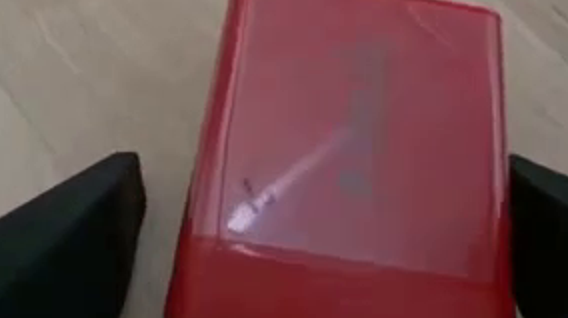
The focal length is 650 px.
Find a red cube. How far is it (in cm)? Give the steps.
Location: (345, 177)
Edge pixels: (201, 149), (507, 198)
Apparent span = sqrt((507 - 201)^2 + (198 - 149)^2) = 310 px
True span: about 4.1 cm
Depth = focal length * true span / apparent span = 650 * 4.1 / 310 = 8.6 cm
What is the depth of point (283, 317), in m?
0.07
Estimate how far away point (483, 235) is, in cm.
8.1
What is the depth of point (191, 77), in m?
0.11
